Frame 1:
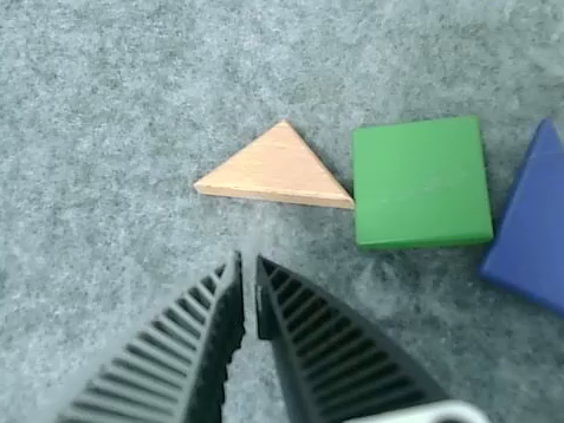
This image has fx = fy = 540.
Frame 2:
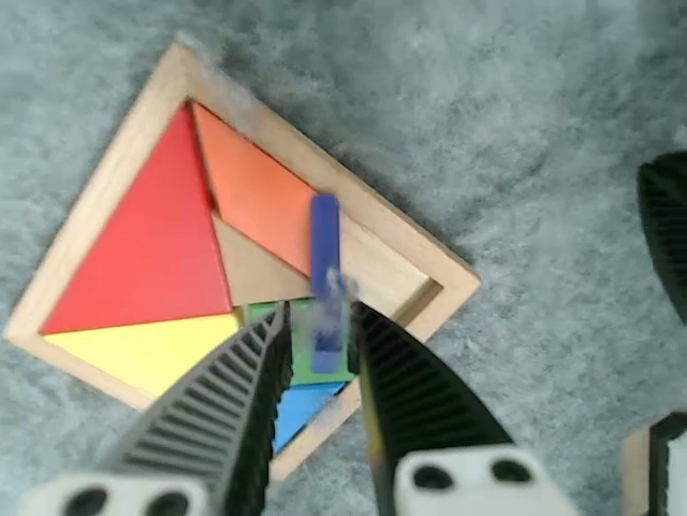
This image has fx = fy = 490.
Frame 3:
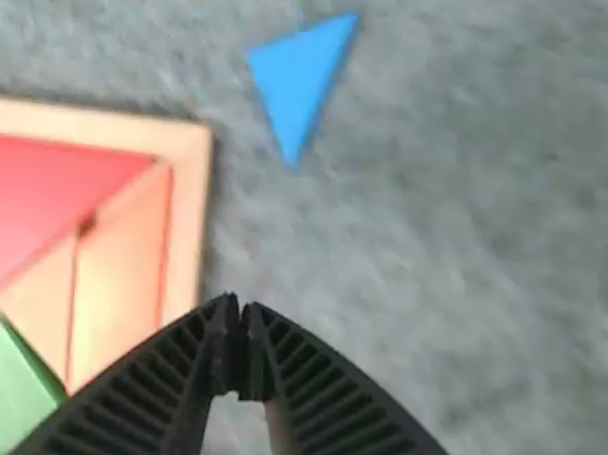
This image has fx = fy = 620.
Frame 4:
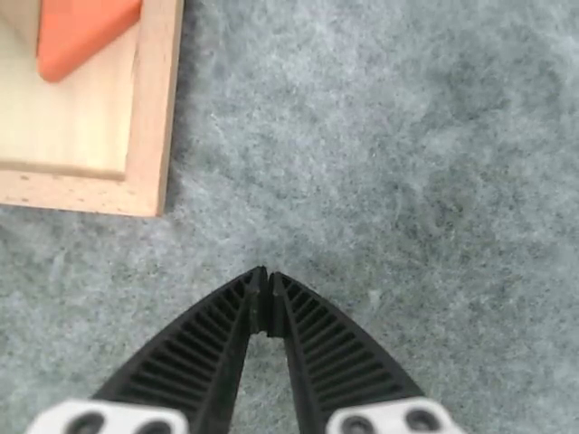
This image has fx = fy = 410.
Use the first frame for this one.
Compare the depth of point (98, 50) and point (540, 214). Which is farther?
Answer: point (98, 50)
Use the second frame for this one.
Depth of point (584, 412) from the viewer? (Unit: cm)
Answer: 19.2
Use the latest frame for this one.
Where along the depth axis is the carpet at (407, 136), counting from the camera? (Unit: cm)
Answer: 13.7
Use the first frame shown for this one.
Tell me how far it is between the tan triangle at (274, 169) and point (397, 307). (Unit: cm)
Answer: 5.6
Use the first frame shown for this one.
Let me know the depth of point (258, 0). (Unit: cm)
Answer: 18.8
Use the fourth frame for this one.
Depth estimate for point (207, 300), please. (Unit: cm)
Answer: 10.7
